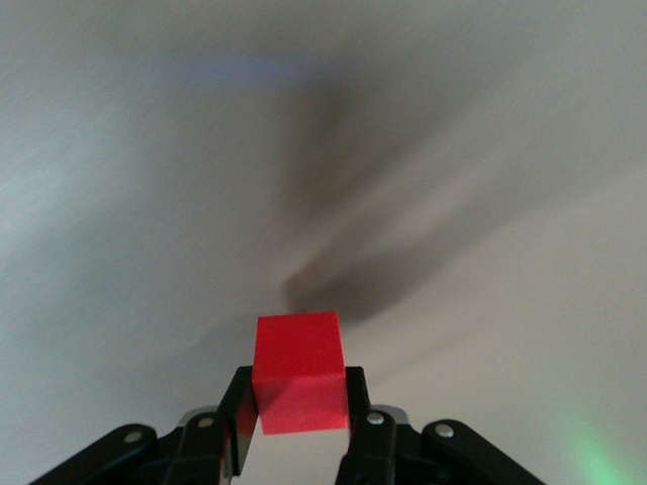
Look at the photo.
Q1. How far does the red cube at (x=297, y=371) lie from the point of view of this shot? Answer in a sentence.
A1. From the look of it, the red cube at (x=297, y=371) is 14.3cm from the camera.

Q2. How much is the distance from the red cube at (x=297, y=371) to point (x=126, y=21)? Answer in a sentence.
A2. The estimated distance from point (x=126, y=21) to the red cube at (x=297, y=371) is 12.4cm.

Q3. Could you estimate how far point (x=236, y=263) is from the camera? Tell me briefly.
A3. The distance between the lens and point (x=236, y=263) is 16.7cm.

Q4. What's the 3D distance point (x=93, y=47) to point (x=243, y=25)? Answer in a sentence.
A4. The vector from point (x=93, y=47) to point (x=243, y=25) has a length of 4.4cm.

Q5. Which of point (x=626, y=168) and point (x=243, y=25) is the camera farther from? Answer in a sentence.
A5. Between point (x=626, y=168) and point (x=243, y=25), the one lying at greater depth is point (x=626, y=168).

Q6. Is point (x=126, y=21) less than 20cm out from the lens?
A6. yes

Q7. Camera-to-point (x=93, y=47) range? Tell me briefly.
A7. The distance from the camera to point (x=93, y=47) is 11.3cm.

